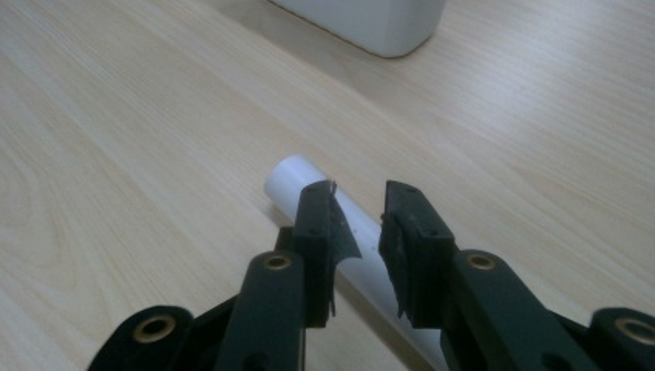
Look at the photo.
[request] what is distance of the spot at pixel (x=394, y=243) to the camera
Measure in mm.
[reply] It's roughly 88 mm from the lens.
[request] What depth does the camera see the spot at pixel (x=488, y=33) at in mm?
[reply] 258 mm or so.
[request] distance from the spot at pixel (x=555, y=180) to the spot at pixel (x=95, y=180) in mm?
[reply] I'd say 249 mm.
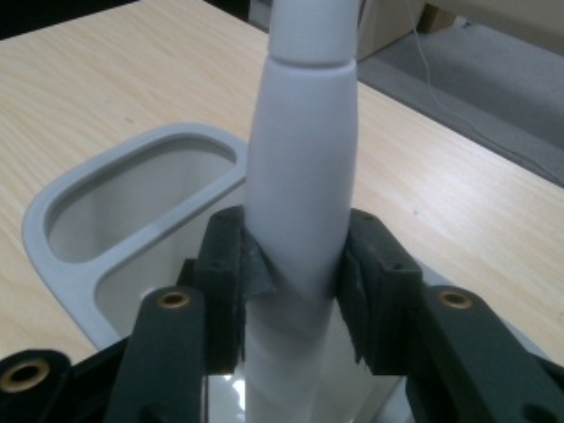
[request] what is distance of the spot at pixel (x=212, y=115) to the camera
Measure in mm.
[reply] It's roughly 330 mm from the lens.
[request] What depth does the camera see the spot at pixel (x=268, y=191) at in mm?
[reply] 82 mm or so.
[request] distance from the spot at pixel (x=212, y=115) to the spot at pixel (x=201, y=321) in mm?
[reply] I'd say 290 mm.
